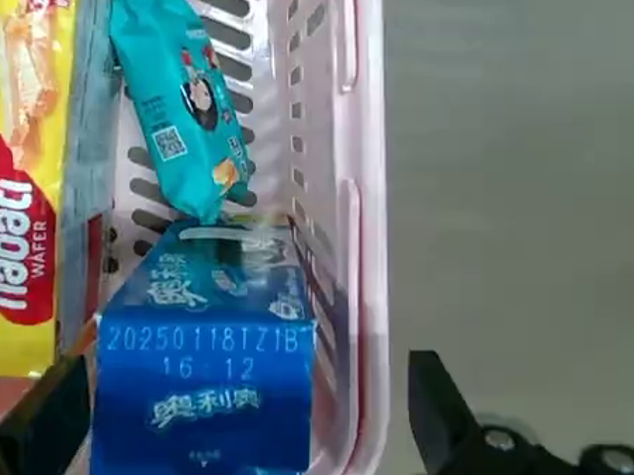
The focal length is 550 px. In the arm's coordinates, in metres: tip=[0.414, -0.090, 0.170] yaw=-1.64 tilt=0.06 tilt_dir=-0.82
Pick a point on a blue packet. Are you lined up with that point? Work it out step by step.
Blue packet: at (207, 342)
Spot straight below the gripper: (253, 356)
Error right in the image: about -0.012 m
Error up in the image: about 0.008 m
Image right, in the arm's axes = (cos(yaw), sin(yaw)) = (cos(-1.64), sin(-1.64)) = (-0.069, -0.998)
Image up, in the arm's axes = (-sin(yaw), cos(yaw)) = (0.998, -0.069)
Move = error right * image right + error up * image up = -0.012 * (-0.069, -0.998) + 0.008 * (0.998, -0.069) = (0.009, 0.011) m
New position = tip + move = (0.414, -0.090) + (0.009, 0.011) = (0.423, -0.079) m
Distance to move = sqrt(0.009^2 + 0.011^2) = 0.014 m
Lined up (within 0.02 m)? 0.014 < 0.02, so yes
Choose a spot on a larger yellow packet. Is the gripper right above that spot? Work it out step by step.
Larger yellow packet: at (54, 82)
Spot straight below the gripper: (253, 356)
Error right in the image: about -0.079 m
Error up in the image: about 0.084 m
Image right, in the arm's axes = (cos(yaw), sin(yaw)) = (cos(-1.64), sin(-1.64)) = (-0.069, -0.998)
Image up, in the arm's axes = (-sin(yaw), cos(yaw)) = (0.998, -0.069)
Move = error right * image right + error up * image up = -0.079 * (-0.069, -0.998) + 0.084 * (0.998, -0.069) = (0.089, 0.073) m
New position = tip + move = (0.414, -0.090) + (0.089, 0.073) = (0.503, -0.017) m
Distance to move = sqrt(0.089^2 + 0.073^2) = 0.115 m
Lined up (within 0.02 m)? 0.115 >= 0.02, so no
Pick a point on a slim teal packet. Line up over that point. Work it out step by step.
Slim teal packet: at (179, 96)
Spot straight below the gripper: (253, 356)
Error right in the image: about -0.037 m
Error up in the image: about 0.080 m
Image right, in the arm's axes = (cos(yaw), sin(yaw)) = (cos(-1.64), sin(-1.64)) = (-0.069, -0.998)
Image up, in the arm's axes = (-sin(yaw), cos(yaw)) = (0.998, -0.069)
Move = error right * image right + error up * image up = -0.037 * (-0.069, -0.998) + 0.080 * (0.998, -0.069) = (0.082, 0.031) m
New position = tip + move = (0.414, -0.090) + (0.082, 0.031) = (0.496, -0.059) m
Distance to move = sqrt(0.082^2 + 0.031^2) = 0.088 m
Lined up to begin with (within 0.02 m)? 0.088 >= 0.02, so no
